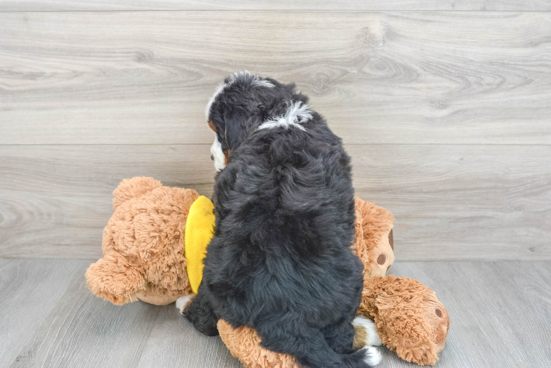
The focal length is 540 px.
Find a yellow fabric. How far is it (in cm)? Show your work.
Pixel: (198, 238)
Edges: (192, 290), (203, 195)
Apparent size = sqrt((203 - 192)^2 + (290 - 195)^2) = 96 px
True size ≈ 12.5 cm
Distance = focal length * true size / apparent size = 540 * 12.5 / 96 = 70.3 cm
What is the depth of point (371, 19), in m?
0.802
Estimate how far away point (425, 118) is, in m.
0.843
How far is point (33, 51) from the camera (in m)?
0.827
